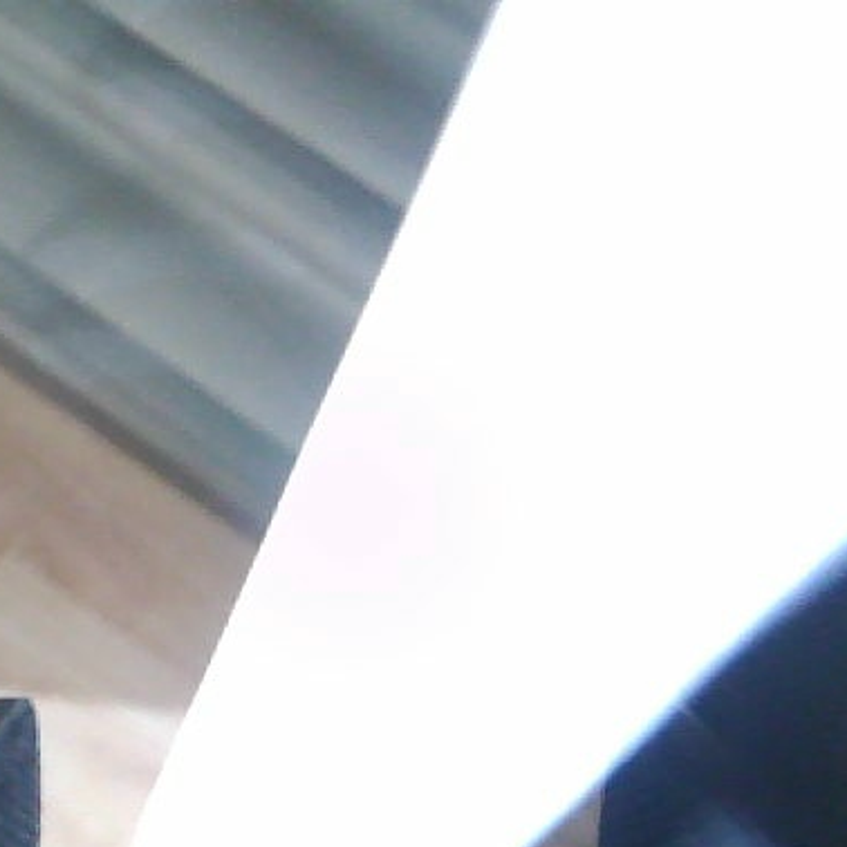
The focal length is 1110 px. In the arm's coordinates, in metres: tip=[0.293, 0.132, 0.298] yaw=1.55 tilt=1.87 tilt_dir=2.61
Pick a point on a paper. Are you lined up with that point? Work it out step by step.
Paper: pixel (619, 449)
Going straight down, the gripper lands at: (358, 801)
Error right in the picture: about 0.032 m
Error up in the picture: about -0.046 m (as if seen from straight overhead; perspective puts the point's pixel above the landing spot)
Picture right, in the arm's axes = (cos(yaw), sin(yaw)) = (cos(1.55), sin(1.55)) = (0.021, 1.000)
Picture up, in the arm's axes = (-sin(yaw), cos(yaw)) = (-1.000, 0.021)
Move = error right * picture right + error up * picture up = 0.032 * (0.021, 1.000) + (-0.046) * (-1.000, 0.021) = (0.047, 0.031) m
Target = tip + move = (0.293, 0.132) + (0.047, 0.031) = (0.340, 0.163) m
Length of the move = sqrt(0.047^2 + 0.031^2) = 0.056 m
Lined up (within 0.02 m)? 0.056 >= 0.02, so no
